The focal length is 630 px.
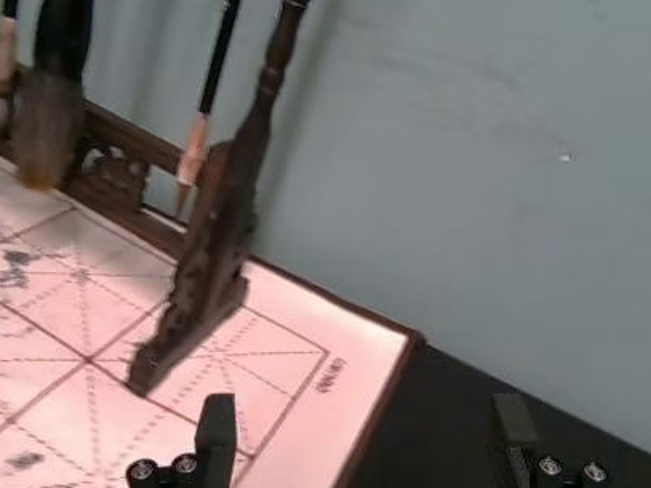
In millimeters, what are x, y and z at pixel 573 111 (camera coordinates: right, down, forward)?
(145, -78, 363)

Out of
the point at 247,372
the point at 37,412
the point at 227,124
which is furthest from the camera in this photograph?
the point at 227,124

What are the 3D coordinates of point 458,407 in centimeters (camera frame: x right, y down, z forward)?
(8.0, 9.8, 38.3)

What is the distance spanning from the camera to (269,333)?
0.388 meters

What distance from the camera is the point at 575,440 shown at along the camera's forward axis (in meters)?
0.399

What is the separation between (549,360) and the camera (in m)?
0.424

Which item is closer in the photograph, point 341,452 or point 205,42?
point 341,452

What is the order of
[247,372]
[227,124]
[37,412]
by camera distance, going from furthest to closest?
[227,124] → [247,372] → [37,412]

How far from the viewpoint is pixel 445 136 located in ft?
1.278

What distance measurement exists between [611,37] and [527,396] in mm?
230

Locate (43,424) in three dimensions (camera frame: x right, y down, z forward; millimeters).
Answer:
(-126, 81, 286)

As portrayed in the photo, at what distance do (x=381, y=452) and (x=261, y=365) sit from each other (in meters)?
0.082

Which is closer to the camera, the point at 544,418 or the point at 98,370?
the point at 98,370

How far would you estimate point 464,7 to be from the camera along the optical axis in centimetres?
35.9

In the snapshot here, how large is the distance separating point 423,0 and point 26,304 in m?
0.282

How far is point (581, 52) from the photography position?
35.0 centimetres

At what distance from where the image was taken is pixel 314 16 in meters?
0.388

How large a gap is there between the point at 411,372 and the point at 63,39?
0.272 metres

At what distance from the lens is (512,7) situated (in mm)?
352

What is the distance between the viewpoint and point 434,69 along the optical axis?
377 mm

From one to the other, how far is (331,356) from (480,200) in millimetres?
135

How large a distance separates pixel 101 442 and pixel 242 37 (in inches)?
10.16
